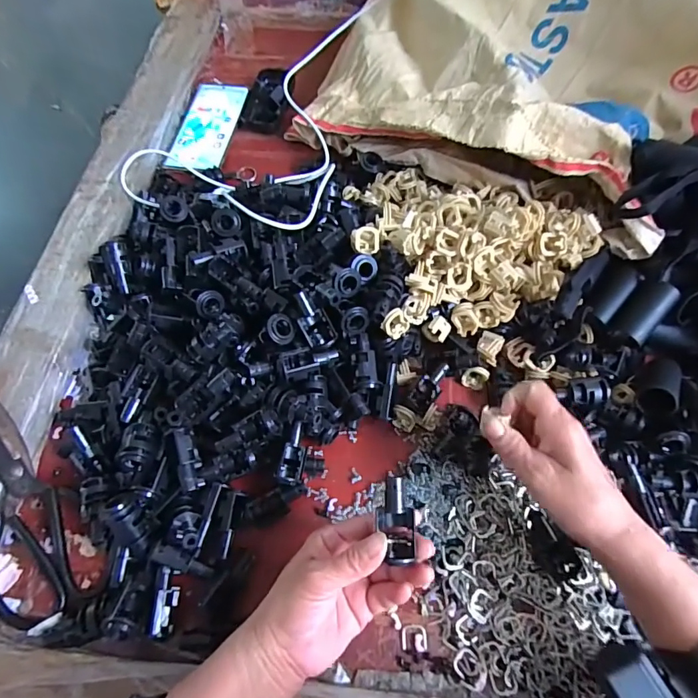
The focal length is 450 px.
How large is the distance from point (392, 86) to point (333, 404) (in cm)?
36.2

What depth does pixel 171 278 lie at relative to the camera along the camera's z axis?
43.2 cm

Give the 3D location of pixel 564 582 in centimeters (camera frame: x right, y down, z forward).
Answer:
(17.0, 18.4, 35.6)

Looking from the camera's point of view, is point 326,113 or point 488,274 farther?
point 326,113

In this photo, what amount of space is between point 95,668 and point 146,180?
1.619 ft

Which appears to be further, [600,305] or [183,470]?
[600,305]

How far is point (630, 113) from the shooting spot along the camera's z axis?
0.410 m

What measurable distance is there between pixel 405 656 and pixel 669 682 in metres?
0.169

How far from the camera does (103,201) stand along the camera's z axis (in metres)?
0.515

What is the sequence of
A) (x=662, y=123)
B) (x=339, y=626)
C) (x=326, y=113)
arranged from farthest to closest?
(x=326, y=113) > (x=662, y=123) > (x=339, y=626)

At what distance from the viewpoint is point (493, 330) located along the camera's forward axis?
44.6cm

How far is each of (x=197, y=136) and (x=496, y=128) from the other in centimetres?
39.3

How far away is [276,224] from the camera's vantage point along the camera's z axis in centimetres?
43.8

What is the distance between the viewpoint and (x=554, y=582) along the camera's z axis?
0.357 metres

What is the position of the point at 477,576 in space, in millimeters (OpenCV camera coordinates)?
(102, 180, 358)

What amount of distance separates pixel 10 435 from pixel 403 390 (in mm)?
344

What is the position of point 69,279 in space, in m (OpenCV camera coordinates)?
(-0.289, -0.072, 0.466)

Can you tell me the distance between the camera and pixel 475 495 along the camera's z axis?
0.385m

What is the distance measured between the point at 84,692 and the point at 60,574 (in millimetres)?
86

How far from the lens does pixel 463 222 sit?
0.442 m

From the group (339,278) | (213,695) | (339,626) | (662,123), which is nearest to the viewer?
(213,695)

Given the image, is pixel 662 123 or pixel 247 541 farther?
pixel 662 123

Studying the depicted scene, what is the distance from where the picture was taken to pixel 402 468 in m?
0.405
